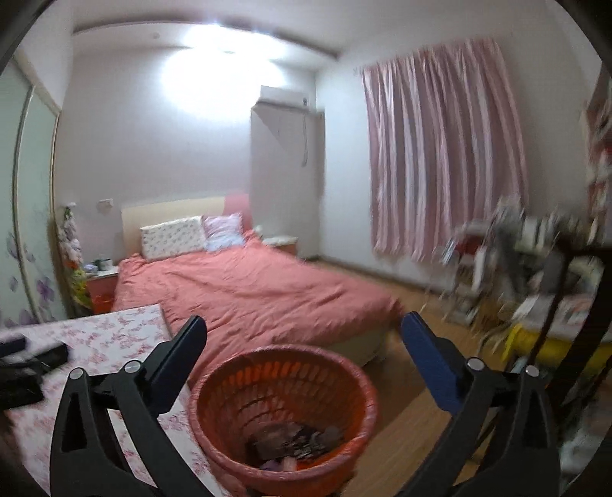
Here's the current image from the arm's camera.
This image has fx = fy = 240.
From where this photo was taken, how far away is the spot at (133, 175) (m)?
about 1.87 meters

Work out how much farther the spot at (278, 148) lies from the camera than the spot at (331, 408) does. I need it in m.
about 2.48 meters

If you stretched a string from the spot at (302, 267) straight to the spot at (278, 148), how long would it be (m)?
about 1.86 meters

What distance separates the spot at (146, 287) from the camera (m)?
about 1.30 meters

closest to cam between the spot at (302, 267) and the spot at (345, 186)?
the spot at (302, 267)

